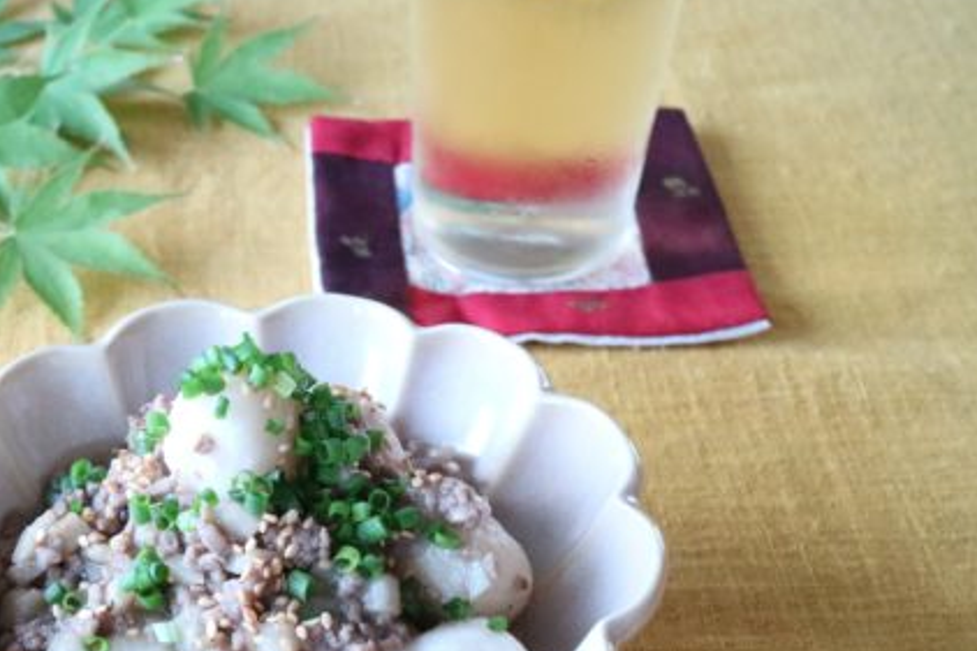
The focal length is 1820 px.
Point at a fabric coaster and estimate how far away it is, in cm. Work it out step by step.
Location: (586, 309)
Edge pixels: (313, 216), (753, 281)
Size in pixels = √((753 - 313)² + (281 - 216)²) = 445 px
Real size ≈ 10.4 cm
Distance from the camera = focal length · real size / size in pixels = 1820 · 10.4 / 445 = 42.5 cm
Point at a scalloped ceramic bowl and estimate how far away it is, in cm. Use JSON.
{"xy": [429, 401], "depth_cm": 34.4}
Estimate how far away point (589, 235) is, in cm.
41.6
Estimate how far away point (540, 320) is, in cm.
41.2
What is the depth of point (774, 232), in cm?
43.8
